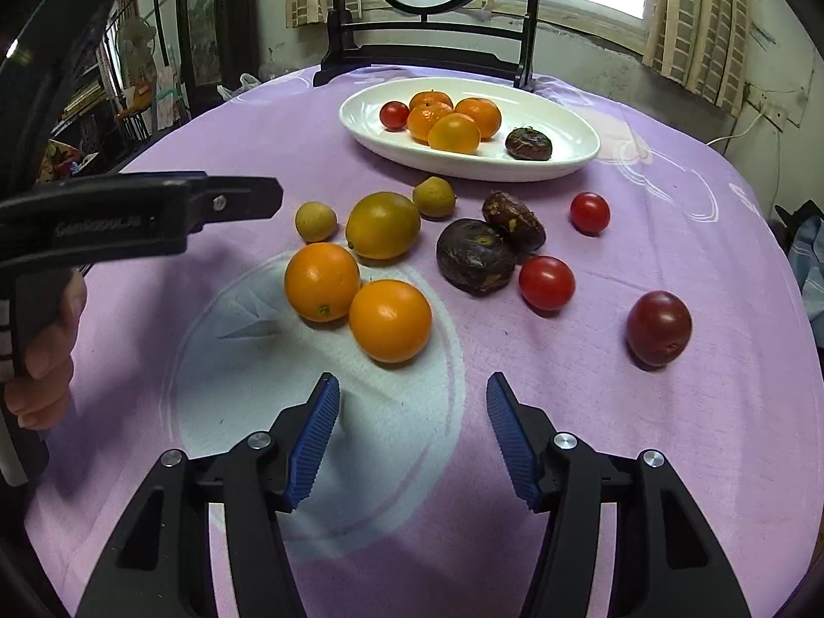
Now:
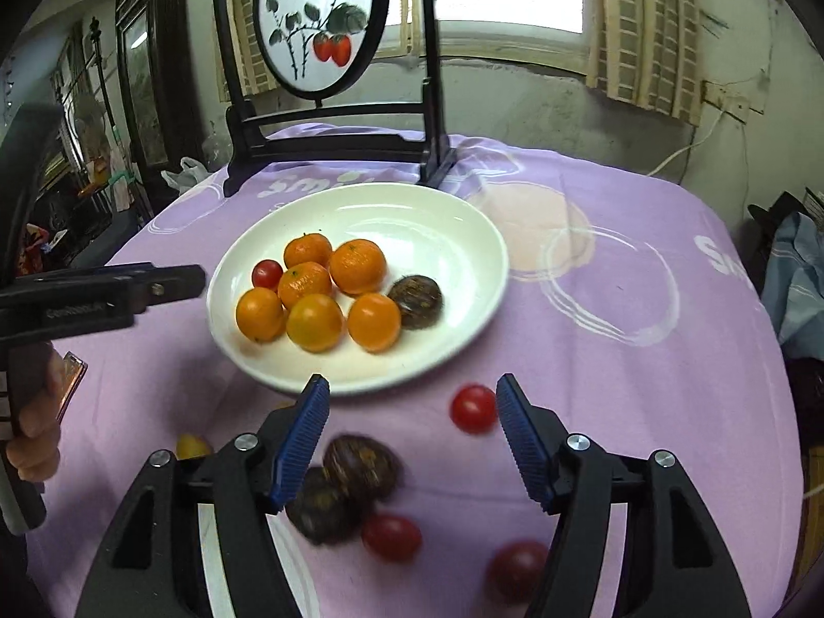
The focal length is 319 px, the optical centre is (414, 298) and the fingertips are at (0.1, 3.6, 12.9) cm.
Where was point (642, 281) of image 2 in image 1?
[689, 188]
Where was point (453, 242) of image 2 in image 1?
[549, 127]
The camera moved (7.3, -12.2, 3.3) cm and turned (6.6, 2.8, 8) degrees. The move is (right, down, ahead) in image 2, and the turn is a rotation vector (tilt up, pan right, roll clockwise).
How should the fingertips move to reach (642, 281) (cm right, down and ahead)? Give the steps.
In image 1: (689, 188)
Lens distortion: too large to triangulate
Depth ~ 24.1 cm
Right of the camera ~ 21.3 cm
Down from the camera ~ -1.6 cm
From the fingertips = (right, down, depth) - fingertips = (21.3, -1.6, 24.1) - (0.1, 3.6, 12.9) = (21.2, -5.2, 11.2) cm
Would the fingertips close on that exact spot? no
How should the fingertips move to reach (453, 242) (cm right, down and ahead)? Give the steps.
In image 1: (549, 127)
Lens distortion: too large to triangulate
Depth ~ 29.0 cm
Right of the camera ~ 3.7 cm
Down from the camera ~ -5.2 cm
From the fingertips = (right, down, depth) - fingertips = (3.7, -5.2, 29.0) - (0.1, 3.6, 12.9) = (3.6, -8.8, 16.1) cm
Would the fingertips close on that exact spot? no
